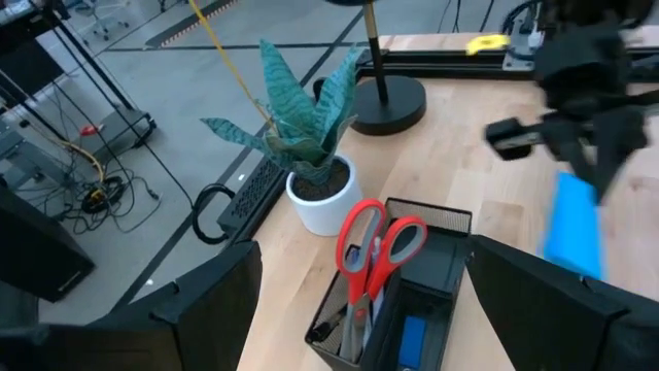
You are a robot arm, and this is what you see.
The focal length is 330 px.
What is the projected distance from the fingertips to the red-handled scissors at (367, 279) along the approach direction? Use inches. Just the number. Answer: 6.5
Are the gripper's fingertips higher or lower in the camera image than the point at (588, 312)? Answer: higher
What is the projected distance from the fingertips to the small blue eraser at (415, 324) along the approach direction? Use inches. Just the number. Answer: 7.6
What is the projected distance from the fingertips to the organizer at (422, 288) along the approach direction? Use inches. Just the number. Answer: 8.4
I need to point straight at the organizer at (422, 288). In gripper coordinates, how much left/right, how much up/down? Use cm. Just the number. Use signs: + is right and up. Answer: [8.9, -17.3]
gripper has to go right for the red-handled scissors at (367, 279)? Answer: yes
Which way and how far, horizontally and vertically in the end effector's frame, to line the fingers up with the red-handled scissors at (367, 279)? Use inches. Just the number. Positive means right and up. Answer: [0.8, -5.1]
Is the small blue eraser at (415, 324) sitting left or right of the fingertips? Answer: right
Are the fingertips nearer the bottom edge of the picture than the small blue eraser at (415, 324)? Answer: no
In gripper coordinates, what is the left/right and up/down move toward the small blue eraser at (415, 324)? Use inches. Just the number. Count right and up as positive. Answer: [3.1, -8.1]
